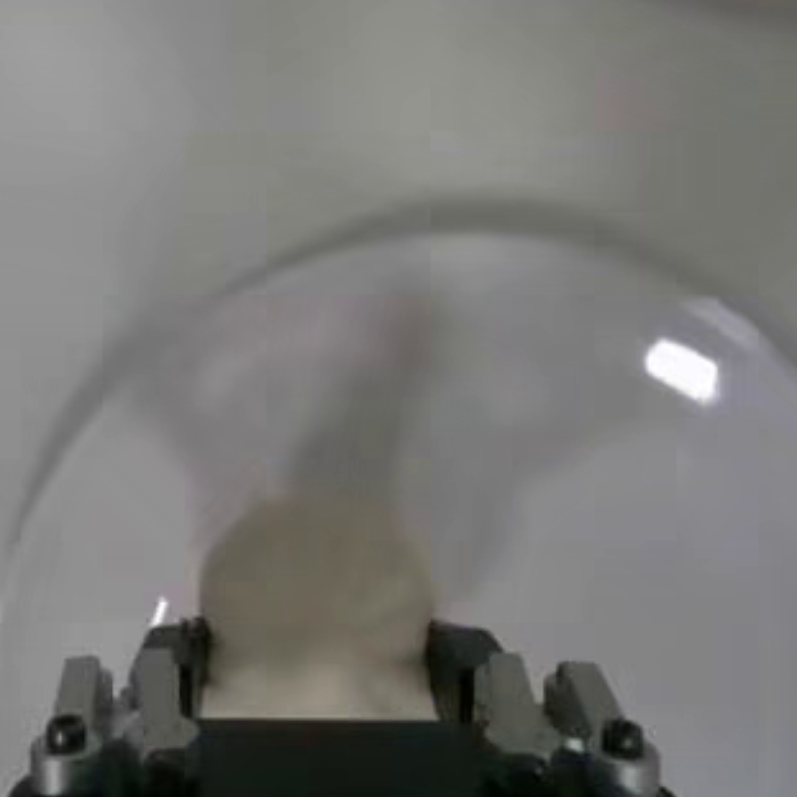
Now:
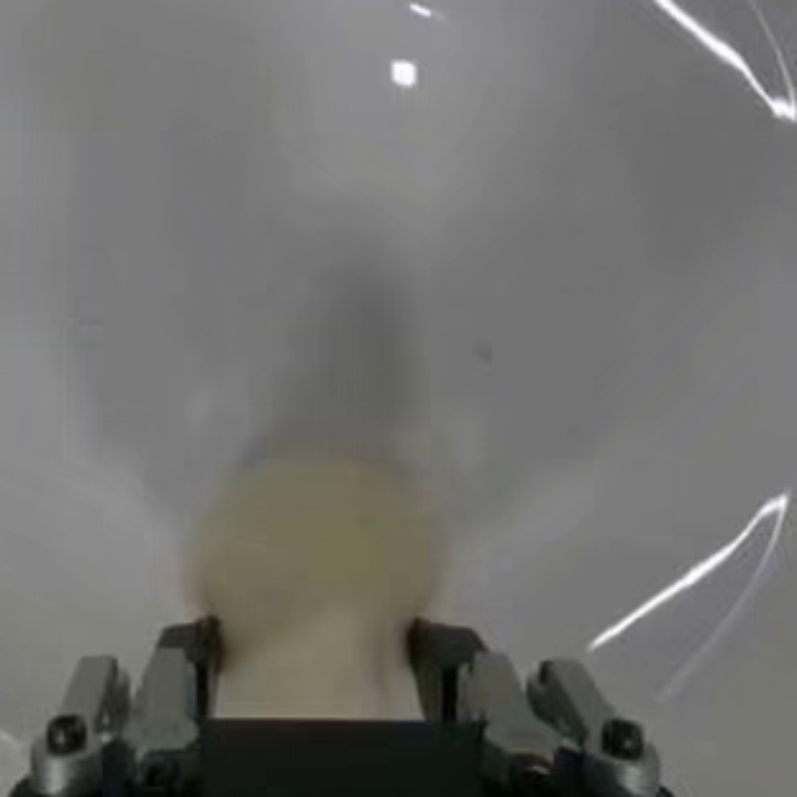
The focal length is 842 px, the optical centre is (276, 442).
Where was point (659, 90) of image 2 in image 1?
[787, 532]
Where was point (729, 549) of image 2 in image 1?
out of view
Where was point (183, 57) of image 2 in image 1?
[350, 486]
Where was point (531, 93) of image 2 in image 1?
[664, 526]
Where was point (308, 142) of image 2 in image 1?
[456, 563]
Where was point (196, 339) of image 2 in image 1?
hidden
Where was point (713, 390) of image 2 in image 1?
out of view
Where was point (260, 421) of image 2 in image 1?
out of view
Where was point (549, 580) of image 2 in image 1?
out of view
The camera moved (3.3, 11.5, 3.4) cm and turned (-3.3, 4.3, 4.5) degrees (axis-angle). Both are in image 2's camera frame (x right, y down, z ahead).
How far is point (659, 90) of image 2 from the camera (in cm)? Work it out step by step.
Same point in image 1: (787, 532)
Lens distortion: small
With the camera's turn undone = (787, 532) rotated by (3.3, -4.3, -4.5) degrees = (706, 444)
Parallax in y = 444 − 90 = 354 px
Pixels from centre = 444 − 442 = 2 px
Depth = (focal length × move down − pixels from centre × move ahead) / parallax = (842 × 11.5 − 2 × 3.4) / 354 = (9683 − 6.8) / 354 = 9676.2 / 354 = 27.3 cm
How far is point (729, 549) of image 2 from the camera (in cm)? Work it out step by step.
Same point in image 1: out of view, so can't triangulate
Estimated depth ≈ 28.3 cm
